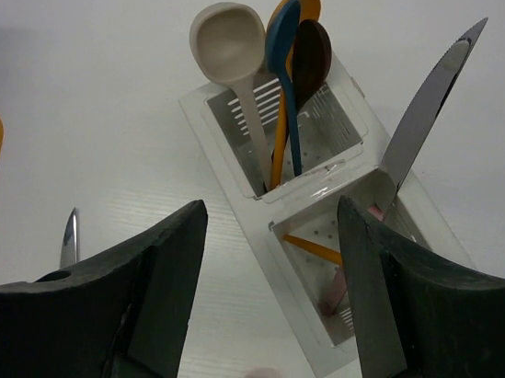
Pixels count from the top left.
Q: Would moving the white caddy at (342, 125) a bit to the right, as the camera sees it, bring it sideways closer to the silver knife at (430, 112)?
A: Yes.
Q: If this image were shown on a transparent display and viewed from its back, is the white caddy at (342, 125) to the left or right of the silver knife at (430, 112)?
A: Right.
